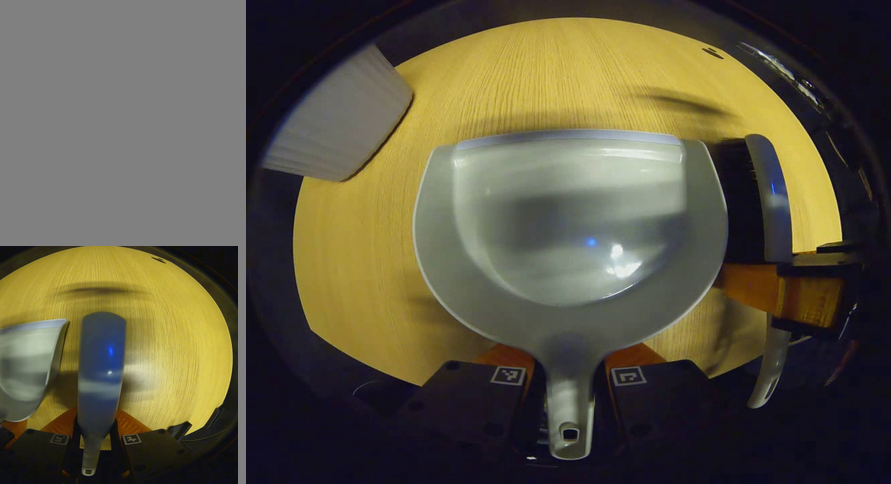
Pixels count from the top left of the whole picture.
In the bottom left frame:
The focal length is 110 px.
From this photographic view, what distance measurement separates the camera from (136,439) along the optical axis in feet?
0.21

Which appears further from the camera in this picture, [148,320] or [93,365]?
[148,320]

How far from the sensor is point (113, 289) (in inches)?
5.23

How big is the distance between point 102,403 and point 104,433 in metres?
0.05

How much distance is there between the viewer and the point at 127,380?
154mm

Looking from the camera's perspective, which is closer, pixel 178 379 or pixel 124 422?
pixel 124 422

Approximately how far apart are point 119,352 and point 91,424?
0.08 meters

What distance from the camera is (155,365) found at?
0.513 feet

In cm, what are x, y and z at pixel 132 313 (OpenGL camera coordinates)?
(2.5, 8.9, -14.4)

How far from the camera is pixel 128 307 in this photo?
14.2 centimetres

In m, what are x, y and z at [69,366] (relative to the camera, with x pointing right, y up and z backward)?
(-0.071, -0.003, -0.141)

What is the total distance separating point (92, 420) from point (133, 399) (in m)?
0.09

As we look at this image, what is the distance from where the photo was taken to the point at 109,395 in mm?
79

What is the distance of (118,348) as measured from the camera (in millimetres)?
77

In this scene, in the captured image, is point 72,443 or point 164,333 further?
point 164,333

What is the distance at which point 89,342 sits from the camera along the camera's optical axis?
0.07 meters

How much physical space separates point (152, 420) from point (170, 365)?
12.0 centimetres

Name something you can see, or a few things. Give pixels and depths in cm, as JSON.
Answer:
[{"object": "dustpan", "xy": [21, 368], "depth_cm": 12.2}]
